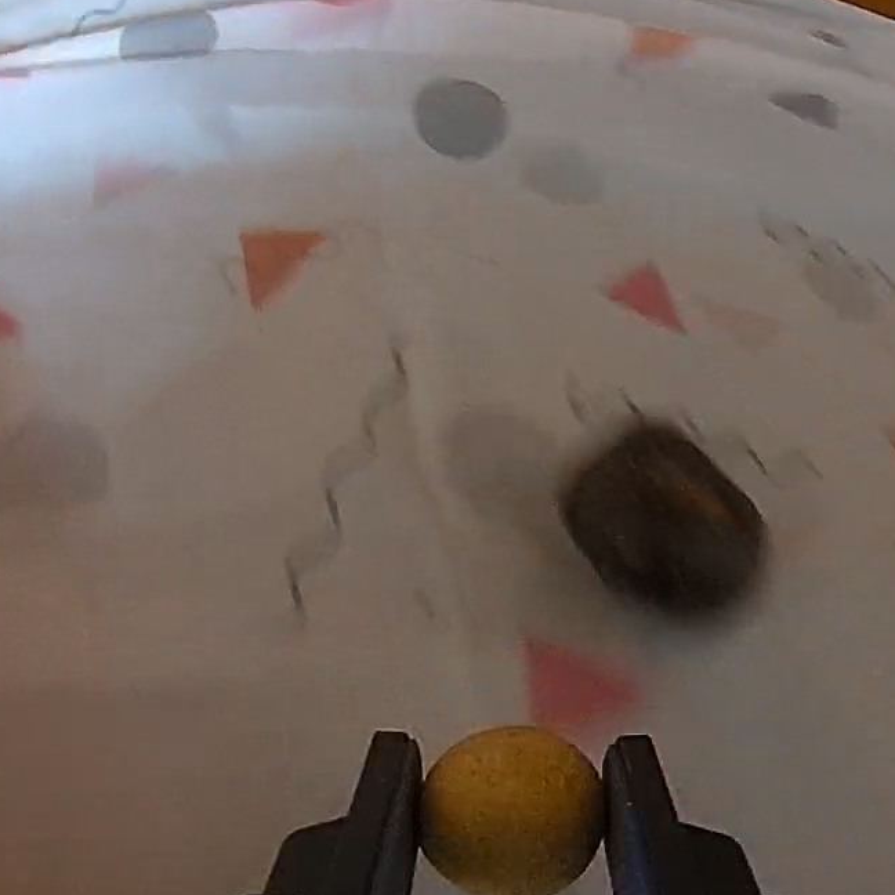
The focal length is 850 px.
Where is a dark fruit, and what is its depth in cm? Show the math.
Position in the image: (655, 517)
Endpoints: (595, 459), (737, 600)
Apparent size = sqrt((737 - 595)^2 + (600 - 459)^2) = 200 px
Physical size: about 4.0 cm
Distance = focal length * physical size / apparent size = 850 * 4.0 / 200 = 17.0 cm
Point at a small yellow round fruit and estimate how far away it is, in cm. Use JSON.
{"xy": [510, 804], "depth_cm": 10.0}
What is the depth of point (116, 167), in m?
0.21
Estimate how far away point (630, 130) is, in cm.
26.1
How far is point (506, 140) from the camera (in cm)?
24.8
